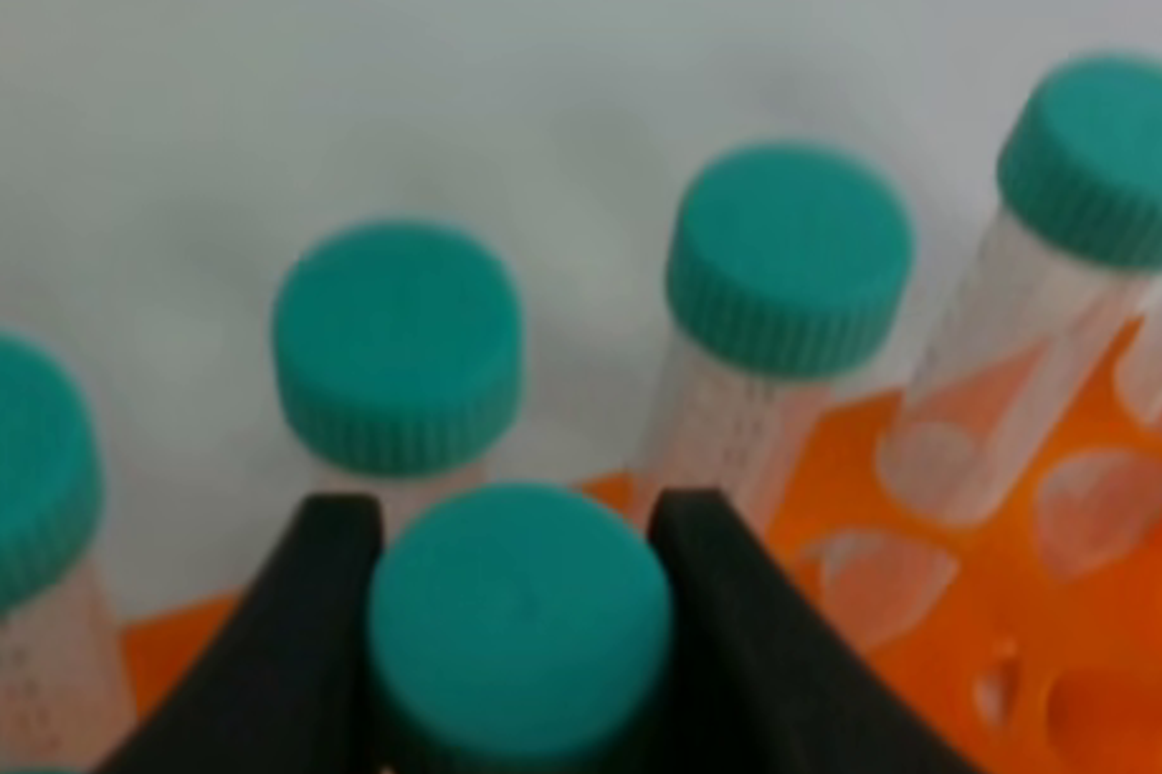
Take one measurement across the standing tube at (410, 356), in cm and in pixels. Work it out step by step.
Actual size: about 2.2 cm
Edges: (292, 429), (516, 291)
Size in the image = sqrt((516 - 292)^2 + (429 - 291)^2) = 263 px
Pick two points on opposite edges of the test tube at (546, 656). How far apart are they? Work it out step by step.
Actual size: about 1.9 cm
Edges: (370, 656), (672, 656)
Size in the image = 672 - 370 = 302 px
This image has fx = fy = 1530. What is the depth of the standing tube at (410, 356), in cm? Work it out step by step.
Depth = focal length * actual size / size in the image = 1530 * 2.2 / 263 = 12.8 cm
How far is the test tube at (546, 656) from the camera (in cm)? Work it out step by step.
Depth = focal length * actual size / size in the image = 1530 * 1.9 / 302 = 9.6 cm
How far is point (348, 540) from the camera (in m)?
0.110
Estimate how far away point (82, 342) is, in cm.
27.7
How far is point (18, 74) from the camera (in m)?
0.318
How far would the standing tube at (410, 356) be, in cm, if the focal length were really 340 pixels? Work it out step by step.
Depth = focal length * actual size / size in the image = 340 * 2.2 / 263 = 2.8 cm
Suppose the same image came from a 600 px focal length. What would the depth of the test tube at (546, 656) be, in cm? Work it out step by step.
Depth = focal length * actual size / size in the image = 600 * 1.9 / 302 = 3.8 cm
